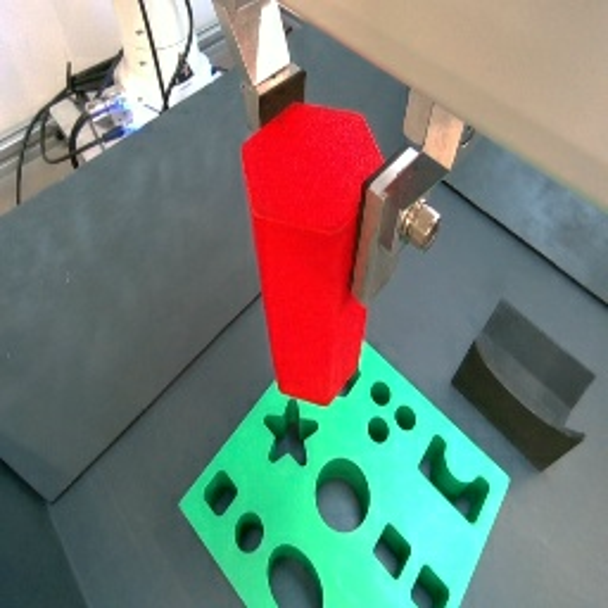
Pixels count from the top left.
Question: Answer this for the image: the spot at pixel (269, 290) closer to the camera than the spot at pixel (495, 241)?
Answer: Yes

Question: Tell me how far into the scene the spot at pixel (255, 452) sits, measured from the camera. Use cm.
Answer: 37.4

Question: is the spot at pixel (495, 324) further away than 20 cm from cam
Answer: Yes

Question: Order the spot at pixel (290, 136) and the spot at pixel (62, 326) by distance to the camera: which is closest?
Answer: spot at pixel (290, 136)

